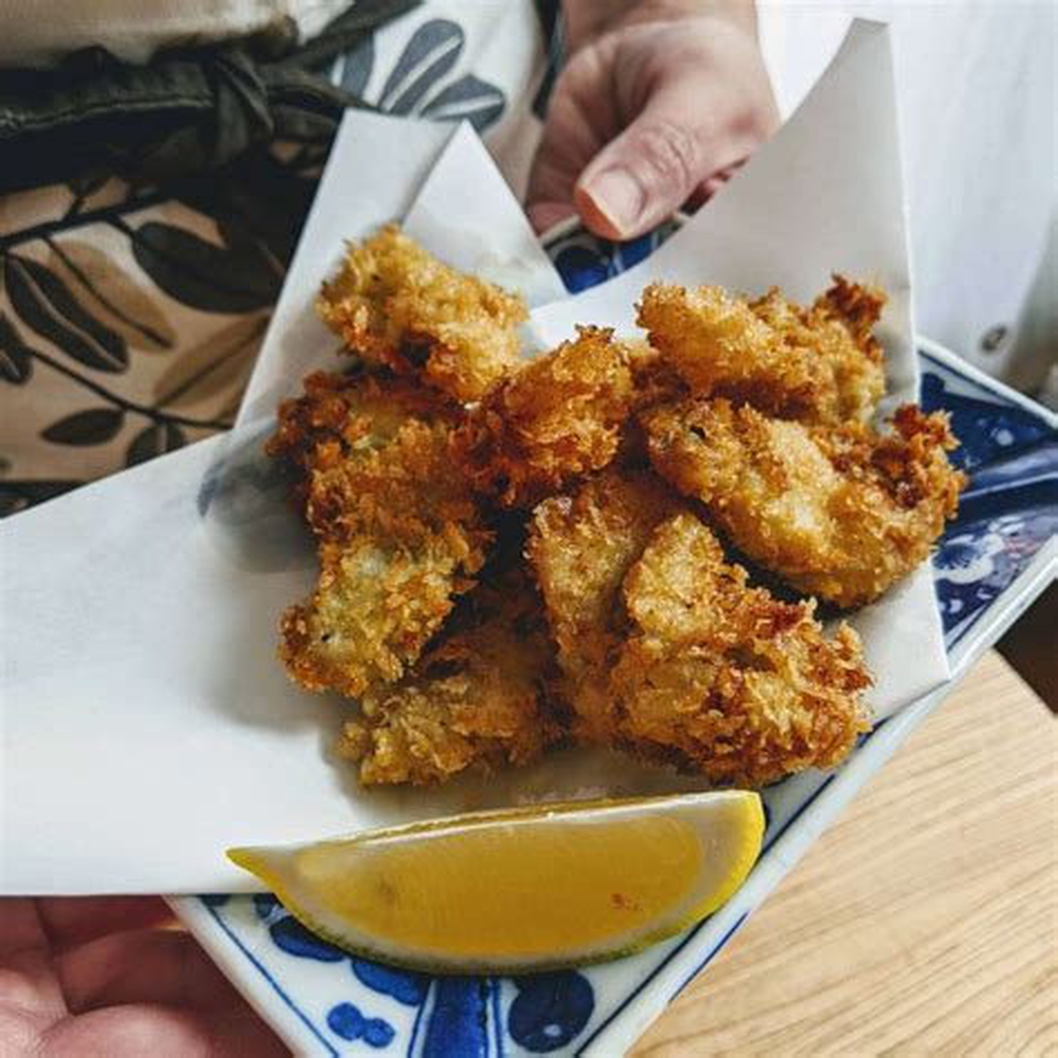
1. Between the lemon wedge @ [518, 880] and the panko breaded oyster @ [376, 530], which is at greater depth?
The panko breaded oyster lies farther out.
2. Before I go further, how long is the lemon wedge @ [518, 880]? Round it.
3 inches or so.
3. How long is the pile of fried food @ [597, 523] please? Round it.
Looks like 4 inches.
